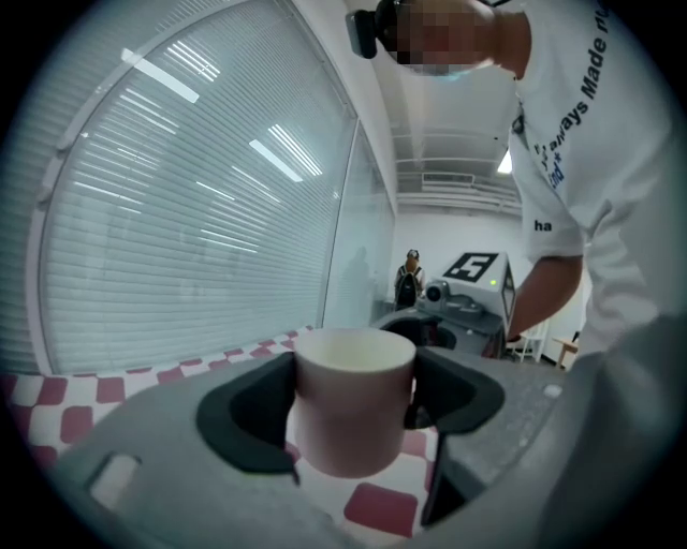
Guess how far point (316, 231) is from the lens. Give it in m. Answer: 0.800 m
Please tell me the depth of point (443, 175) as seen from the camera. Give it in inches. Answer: 88.2 in
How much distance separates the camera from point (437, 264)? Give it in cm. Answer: 273.1 cm
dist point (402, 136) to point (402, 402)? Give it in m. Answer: 3.016 m
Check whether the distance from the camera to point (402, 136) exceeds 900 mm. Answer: Yes
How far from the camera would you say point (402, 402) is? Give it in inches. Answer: 2.8 in
